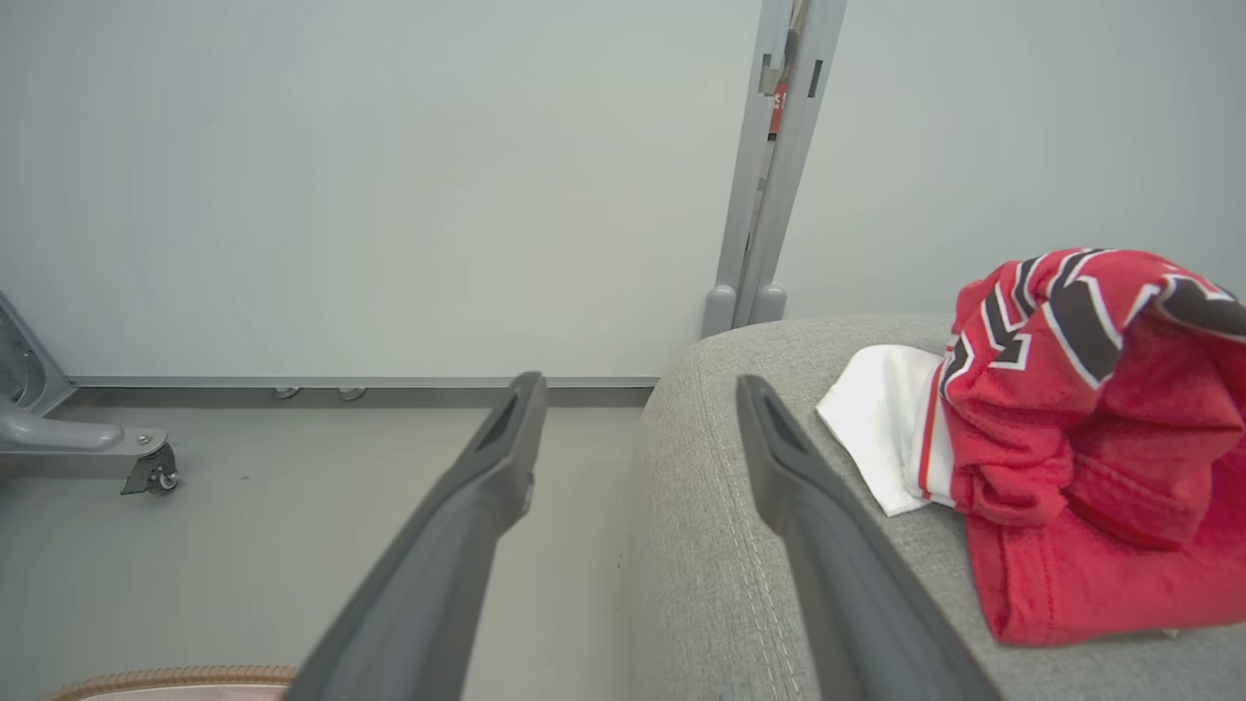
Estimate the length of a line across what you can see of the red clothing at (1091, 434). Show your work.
Physical size ≈ 14.3 cm
Endpoints: (1091, 249), (1091, 637)
Size in pixels = 637 − 249 = 388 px
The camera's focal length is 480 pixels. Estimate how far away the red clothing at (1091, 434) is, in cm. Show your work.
Depth = focal length × physical size / size in pixels = 480 × 14.3 / 388 = 17.7 cm
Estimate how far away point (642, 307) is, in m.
0.670
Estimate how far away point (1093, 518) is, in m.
0.178
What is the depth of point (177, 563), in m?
0.562
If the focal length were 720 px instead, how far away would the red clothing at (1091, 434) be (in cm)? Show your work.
Depth = focal length × physical size / size in pixels = 720 × 14.3 / 388 = 26.5 cm
